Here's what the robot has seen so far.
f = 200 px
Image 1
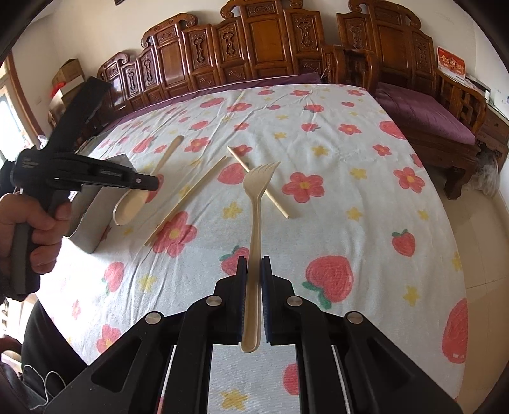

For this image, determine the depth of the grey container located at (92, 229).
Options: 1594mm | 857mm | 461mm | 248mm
248mm
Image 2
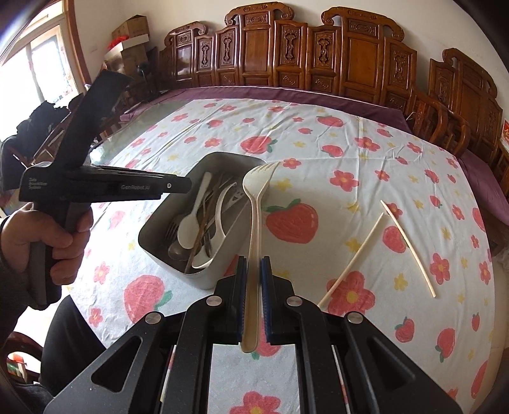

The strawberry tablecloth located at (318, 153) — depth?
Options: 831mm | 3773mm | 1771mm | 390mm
390mm
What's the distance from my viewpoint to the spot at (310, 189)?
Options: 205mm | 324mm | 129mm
324mm
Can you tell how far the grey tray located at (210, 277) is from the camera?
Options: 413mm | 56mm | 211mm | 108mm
211mm
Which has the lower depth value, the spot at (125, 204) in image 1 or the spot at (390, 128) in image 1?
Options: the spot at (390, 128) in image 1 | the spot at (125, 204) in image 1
the spot at (125, 204) in image 1
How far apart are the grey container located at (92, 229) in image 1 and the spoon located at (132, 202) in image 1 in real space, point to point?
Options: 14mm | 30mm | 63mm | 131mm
131mm
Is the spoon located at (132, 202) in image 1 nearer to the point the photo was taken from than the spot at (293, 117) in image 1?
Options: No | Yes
Yes
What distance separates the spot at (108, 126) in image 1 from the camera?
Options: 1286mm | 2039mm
1286mm
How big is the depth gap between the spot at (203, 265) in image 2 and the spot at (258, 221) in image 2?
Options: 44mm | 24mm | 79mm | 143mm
79mm
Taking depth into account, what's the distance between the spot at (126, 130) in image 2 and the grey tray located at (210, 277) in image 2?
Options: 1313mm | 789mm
789mm
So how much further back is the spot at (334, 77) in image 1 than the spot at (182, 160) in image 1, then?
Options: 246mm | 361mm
246mm
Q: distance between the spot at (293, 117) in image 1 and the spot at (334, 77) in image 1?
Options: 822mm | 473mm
473mm
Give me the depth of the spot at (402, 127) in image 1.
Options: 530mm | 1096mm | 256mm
530mm
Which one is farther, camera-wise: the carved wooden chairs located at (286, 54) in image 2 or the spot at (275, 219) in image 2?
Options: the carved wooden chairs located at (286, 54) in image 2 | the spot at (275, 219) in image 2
the carved wooden chairs located at (286, 54) in image 2
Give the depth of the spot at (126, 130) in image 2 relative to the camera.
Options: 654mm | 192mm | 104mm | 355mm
654mm
